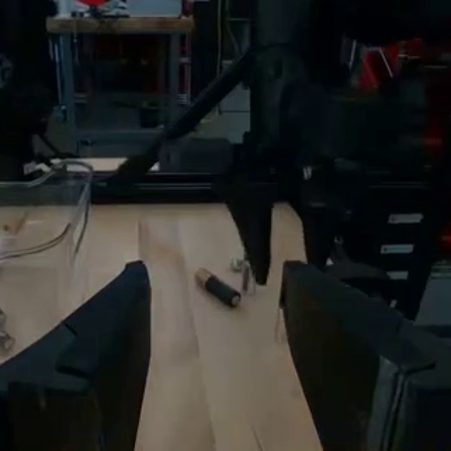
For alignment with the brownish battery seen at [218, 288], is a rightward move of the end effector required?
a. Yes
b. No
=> a
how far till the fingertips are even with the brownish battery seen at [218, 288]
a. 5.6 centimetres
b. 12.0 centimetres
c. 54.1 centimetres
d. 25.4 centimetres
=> d
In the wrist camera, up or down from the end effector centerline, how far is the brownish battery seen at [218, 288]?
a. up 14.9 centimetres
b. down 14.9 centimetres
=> b
